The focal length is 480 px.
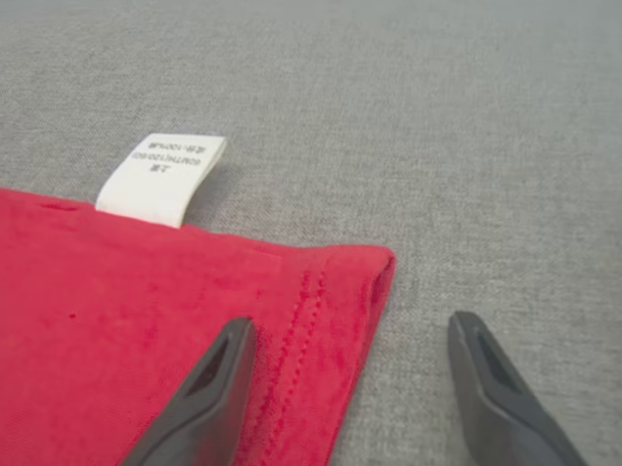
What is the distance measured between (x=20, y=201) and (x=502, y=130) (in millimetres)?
149

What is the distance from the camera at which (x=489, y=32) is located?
194 millimetres

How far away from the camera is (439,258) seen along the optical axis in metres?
0.120

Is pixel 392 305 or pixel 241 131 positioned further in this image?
pixel 241 131

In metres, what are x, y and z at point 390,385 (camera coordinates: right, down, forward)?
(0.017, 0.032, 0.099)

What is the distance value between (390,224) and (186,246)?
55mm

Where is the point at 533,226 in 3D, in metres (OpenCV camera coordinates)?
(0.058, -0.002, 0.122)

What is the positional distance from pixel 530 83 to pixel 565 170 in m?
0.045

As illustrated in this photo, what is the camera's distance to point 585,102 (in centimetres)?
15.4

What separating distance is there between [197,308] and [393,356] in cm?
4.9

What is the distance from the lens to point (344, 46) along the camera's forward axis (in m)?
0.201

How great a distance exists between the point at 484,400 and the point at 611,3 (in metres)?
0.197

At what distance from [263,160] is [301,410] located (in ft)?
0.278

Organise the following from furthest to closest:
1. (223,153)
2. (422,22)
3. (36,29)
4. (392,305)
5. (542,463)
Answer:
1. (36,29)
2. (422,22)
3. (223,153)
4. (392,305)
5. (542,463)

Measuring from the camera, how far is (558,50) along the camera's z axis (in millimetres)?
177

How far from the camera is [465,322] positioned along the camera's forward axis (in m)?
0.096

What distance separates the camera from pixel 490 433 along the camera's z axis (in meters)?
0.077

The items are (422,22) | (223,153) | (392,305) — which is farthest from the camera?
(422,22)

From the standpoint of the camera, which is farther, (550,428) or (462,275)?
(462,275)

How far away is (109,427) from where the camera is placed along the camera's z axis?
101 millimetres

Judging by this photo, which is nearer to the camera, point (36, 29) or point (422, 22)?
point (422, 22)

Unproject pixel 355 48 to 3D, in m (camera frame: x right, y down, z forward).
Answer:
(0.018, -0.073, 0.199)

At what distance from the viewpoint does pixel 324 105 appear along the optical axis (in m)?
0.173
